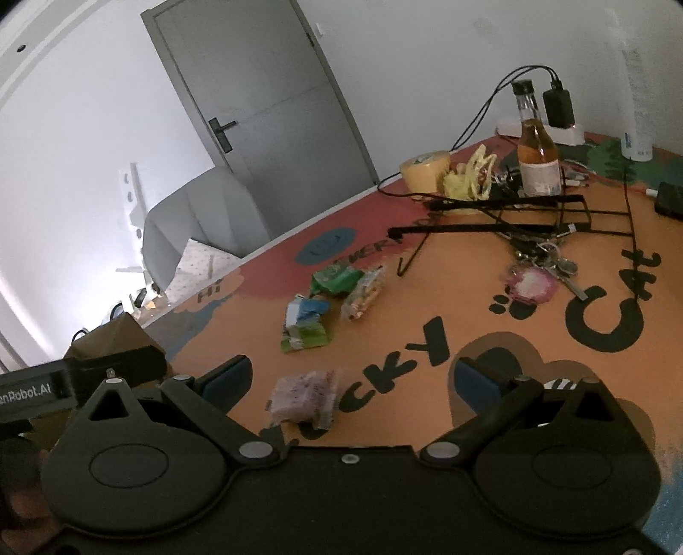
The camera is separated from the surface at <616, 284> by 19 cm.
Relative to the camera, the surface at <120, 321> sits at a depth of 29 cm.
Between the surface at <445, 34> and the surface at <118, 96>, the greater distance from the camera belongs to the surface at <118, 96>.
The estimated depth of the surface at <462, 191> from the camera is 37 cm.
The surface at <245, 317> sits 39 cm from the camera.
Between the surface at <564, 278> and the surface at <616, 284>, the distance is 5 cm.
